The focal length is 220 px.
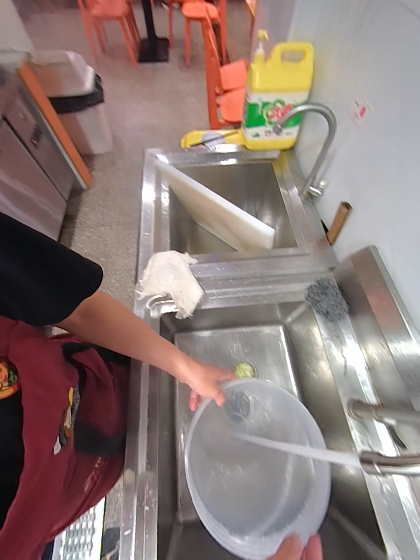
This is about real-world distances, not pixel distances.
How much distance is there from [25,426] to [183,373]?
24.9 centimetres

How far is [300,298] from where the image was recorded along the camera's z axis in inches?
23.83

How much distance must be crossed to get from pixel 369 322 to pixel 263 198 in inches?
29.84

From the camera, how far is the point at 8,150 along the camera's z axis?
1114mm

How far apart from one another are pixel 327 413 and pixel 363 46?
0.94 metres

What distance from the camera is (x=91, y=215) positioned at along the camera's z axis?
68.37 inches

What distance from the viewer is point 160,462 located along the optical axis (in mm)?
660

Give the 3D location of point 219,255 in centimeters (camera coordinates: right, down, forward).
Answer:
(2.9, -7.7, 68.8)

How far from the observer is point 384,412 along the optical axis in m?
0.42

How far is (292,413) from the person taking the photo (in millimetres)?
577

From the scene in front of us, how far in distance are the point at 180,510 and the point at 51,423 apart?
66.4cm

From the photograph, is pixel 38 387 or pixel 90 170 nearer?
pixel 38 387

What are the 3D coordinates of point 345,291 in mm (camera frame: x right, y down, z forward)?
(372, 30, 613)

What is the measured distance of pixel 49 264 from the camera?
23.4 cm

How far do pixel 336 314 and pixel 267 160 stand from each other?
0.67 meters

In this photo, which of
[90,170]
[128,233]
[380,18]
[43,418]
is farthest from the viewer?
[90,170]

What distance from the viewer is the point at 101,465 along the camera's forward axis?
42.5 centimetres

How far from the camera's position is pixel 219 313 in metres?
0.63

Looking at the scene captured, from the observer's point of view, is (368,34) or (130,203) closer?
(368,34)

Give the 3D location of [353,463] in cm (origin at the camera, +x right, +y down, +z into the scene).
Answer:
(17.7, 22.7, 27.5)

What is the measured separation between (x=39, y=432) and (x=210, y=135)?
4.401ft

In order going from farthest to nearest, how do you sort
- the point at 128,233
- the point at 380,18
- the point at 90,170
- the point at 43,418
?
the point at 90,170
the point at 128,233
the point at 380,18
the point at 43,418

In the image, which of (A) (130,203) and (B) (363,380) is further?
(A) (130,203)
